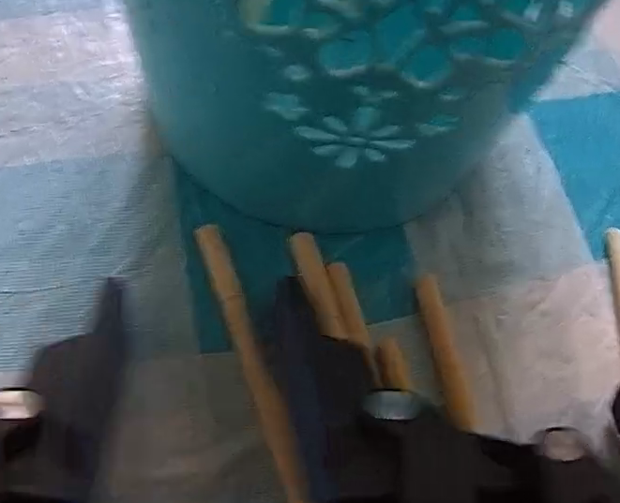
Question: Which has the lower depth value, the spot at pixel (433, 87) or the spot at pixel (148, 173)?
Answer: The spot at pixel (433, 87).

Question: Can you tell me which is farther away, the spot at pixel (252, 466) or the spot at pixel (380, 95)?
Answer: The spot at pixel (252, 466).

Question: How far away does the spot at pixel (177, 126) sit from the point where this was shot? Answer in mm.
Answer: 125 mm.

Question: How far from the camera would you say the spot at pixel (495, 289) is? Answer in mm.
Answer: 145 mm.

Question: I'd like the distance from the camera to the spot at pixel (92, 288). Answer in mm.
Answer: 128 mm.

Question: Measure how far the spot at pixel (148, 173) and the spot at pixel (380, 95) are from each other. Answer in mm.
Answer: 75 mm.

